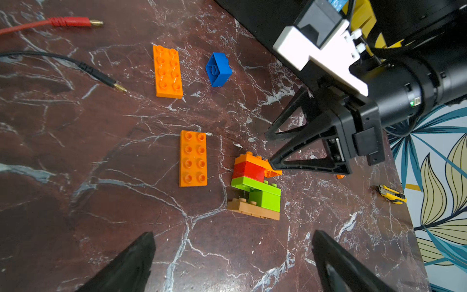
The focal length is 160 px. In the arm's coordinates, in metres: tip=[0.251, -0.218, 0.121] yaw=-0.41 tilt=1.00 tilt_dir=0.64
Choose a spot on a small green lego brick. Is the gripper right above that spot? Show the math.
Small green lego brick: pixel (268, 201)
Going straight down, the gripper lands at: (170, 224)
Offset right in the picture ≈ 0.115 m
Offset up in the picture ≈ 0.025 m
Picture right, in the arm's axes = (cos(yaw), sin(yaw)) = (cos(-0.41), sin(-0.41)) = (0.917, -0.399)
Picture up, in the arm's axes = (-sin(yaw), cos(yaw)) = (0.399, 0.917)
Move = offset right × picture right + offset up × picture up = 0.115 × (0.917, -0.399) + 0.025 × (0.399, 0.917) = (0.115, -0.023) m
Goal = tip + move = (0.251, -0.218) + (0.115, -0.023) = (0.366, -0.241) m
Distance to move = √(0.115² + (-0.023)²) = 0.117 m
Lined up (within 0.02 m)? 0.117 ≥ 0.02, so no
